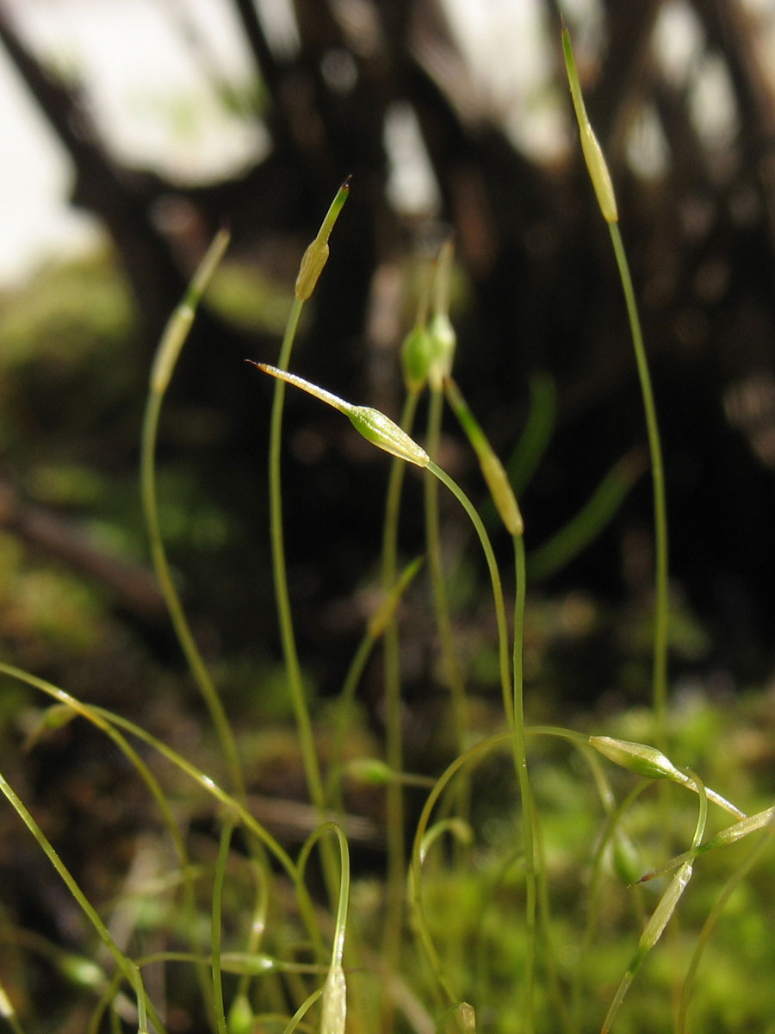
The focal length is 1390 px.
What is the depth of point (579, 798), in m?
0.04
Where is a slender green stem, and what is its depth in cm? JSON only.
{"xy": [396, 707], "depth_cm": 3.0}
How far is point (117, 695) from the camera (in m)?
0.04
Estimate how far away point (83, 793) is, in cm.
3.7
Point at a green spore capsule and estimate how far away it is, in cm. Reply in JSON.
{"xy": [589, 140], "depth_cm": 2.2}
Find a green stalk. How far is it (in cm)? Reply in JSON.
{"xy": [645, 388], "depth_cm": 2.3}
